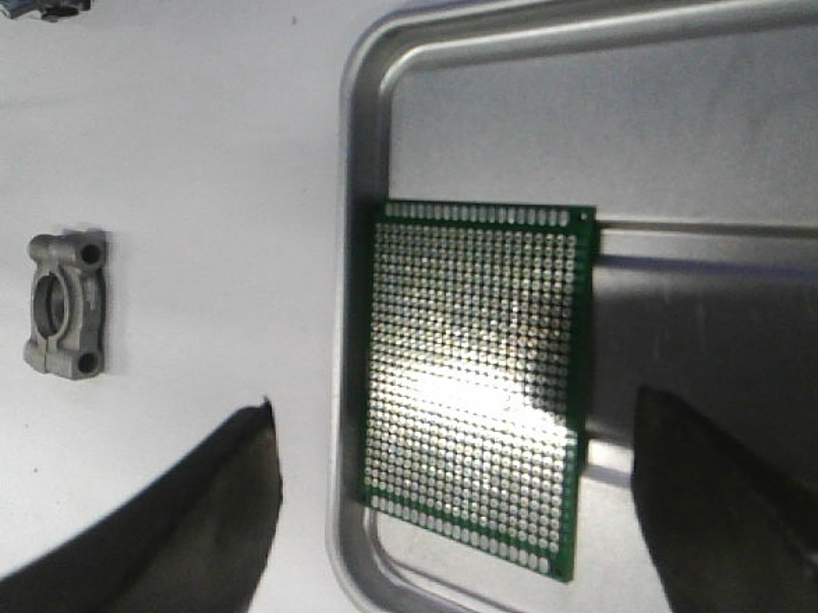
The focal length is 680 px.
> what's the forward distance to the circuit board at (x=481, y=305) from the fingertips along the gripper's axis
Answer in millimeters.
46
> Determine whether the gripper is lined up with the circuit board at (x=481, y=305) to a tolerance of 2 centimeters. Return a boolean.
True
